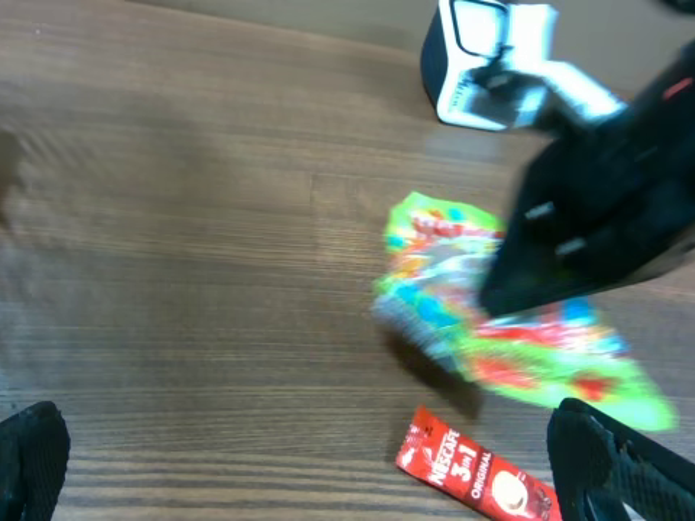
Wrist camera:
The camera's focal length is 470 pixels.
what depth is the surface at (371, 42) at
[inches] 22.9
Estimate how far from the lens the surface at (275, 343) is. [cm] 26.0
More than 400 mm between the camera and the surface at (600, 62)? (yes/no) yes
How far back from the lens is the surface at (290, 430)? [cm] 22.9
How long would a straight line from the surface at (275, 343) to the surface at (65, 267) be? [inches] 5.0
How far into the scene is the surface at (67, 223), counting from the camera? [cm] 27.6
